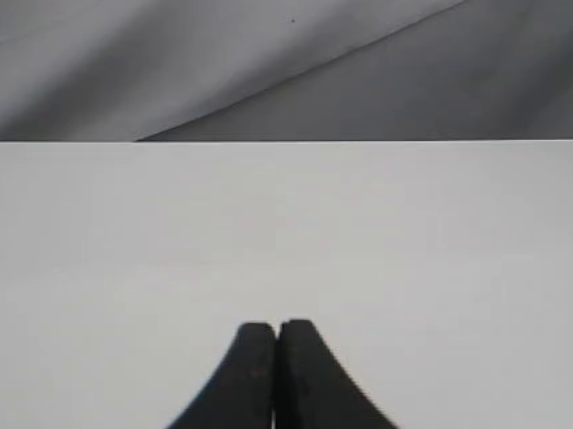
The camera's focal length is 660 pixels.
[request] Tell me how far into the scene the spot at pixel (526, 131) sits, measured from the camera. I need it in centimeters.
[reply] About 107.1 centimeters.
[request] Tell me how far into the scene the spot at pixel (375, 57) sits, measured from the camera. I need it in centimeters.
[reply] Looks like 95.7 centimeters.
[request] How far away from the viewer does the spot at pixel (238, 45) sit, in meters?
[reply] 0.906 meters, roughly.
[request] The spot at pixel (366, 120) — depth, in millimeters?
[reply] Its depth is about 1006 millimeters.
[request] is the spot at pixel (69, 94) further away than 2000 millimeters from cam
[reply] Nope.
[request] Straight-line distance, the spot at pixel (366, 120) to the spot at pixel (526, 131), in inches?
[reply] They're about 10.6 inches apart.
